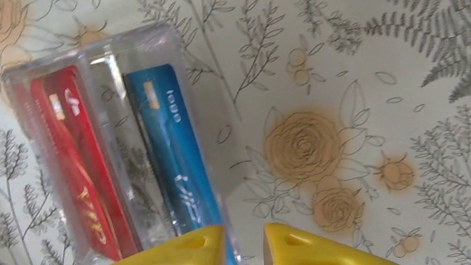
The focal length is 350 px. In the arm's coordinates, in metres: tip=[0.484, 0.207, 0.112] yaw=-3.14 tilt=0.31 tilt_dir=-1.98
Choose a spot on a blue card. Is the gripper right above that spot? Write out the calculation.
Blue card: at (175, 151)
Where the gripper would land: (220, 145)
Error right in the picture ≈ -0.019 m
Error up in the picture ≈ 0.013 m
Picture right, in the arm's axes = (cos(yaw), sin(yaw)) = (cos(-3.14), sin(-3.14)) = (-1.000, -0.002)
Picture up, in the arm's axes = (-sin(yaw), cos(yaw)) = (0.002, -1.000)
Move = error right × picture right + error up × picture up = -0.019 × (-1.000, -0.002) + 0.013 × (0.002, -1.000) = (0.019, -0.013) m
Target = tip + move = (0.484, 0.207) + (0.019, -0.013) = (0.503, 0.194) m
Distance to move = √(0.019² + (-0.013)²) = 0.023 m
Lined up (within 0.02 m)? 0.023 ≥ 0.02, so no
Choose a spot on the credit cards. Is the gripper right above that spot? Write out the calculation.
Credit cards: at (76, 161)
Where the gripper would land: (220, 145)
Error right in the picture ≈ -0.063 m
Error up in the picture ≈ 0.004 m
Picture right, in the arm's axes = (cos(yaw), sin(yaw)) = (cos(-3.14), sin(-3.14)) = (-1.000, -0.002)
Picture up, in the arm's axes = (-sin(yaw), cos(yaw)) = (0.002, -1.000)
Move = error right × picture right + error up × picture up = -0.063 × (-1.000, -0.002) + 0.004 × (0.002, -1.000) = (0.063, -0.004) m
Target = tip + move = (0.484, 0.207) + (0.063, -0.004) = (0.547, 0.203) m
Distance to move = √(0.063² + (-0.004)²) = 0.063 m
Lined up (within 0.02 m)? 0.063 ≥ 0.02, so no
